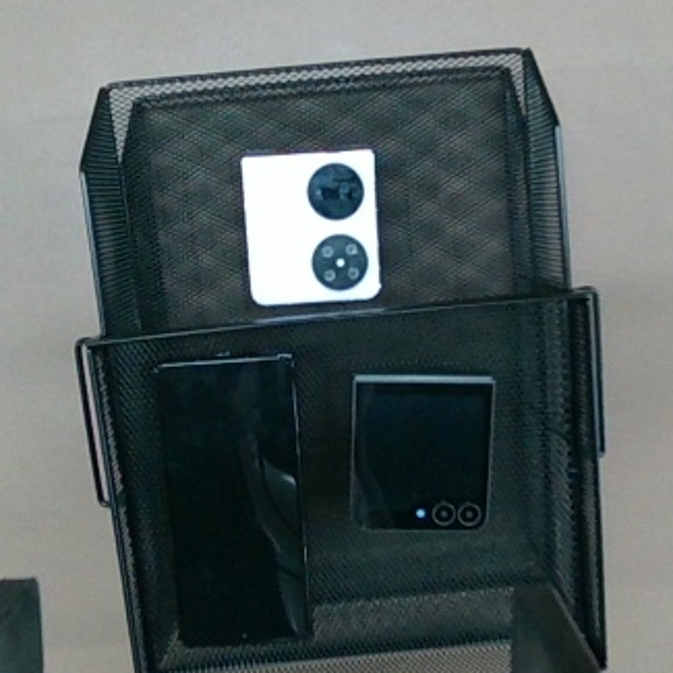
Operator: Two claims: the lilac-white phone at pixel (313,230) is to the left of the small black phone at pixel (425,454), or the lilac-white phone at pixel (313,230) is to the right of the small black phone at pixel (425,454), from the camera's view. Which direction appears in the true claim: left or right?
Robot: Left.
Operator: If the wrist camera were rolled a full turn about its viewing axis before the shot, which side of the lilac-white phone at pixel (313,230) would the small black phone at pixel (425,454) appear on, left or right?
Robot: Right.
Operator: When a scanner sweeps this picture from top to bottom, does it reach the small black phone at pixel (425,454) earlier than the lilac-white phone at pixel (313,230)?
Robot: No.
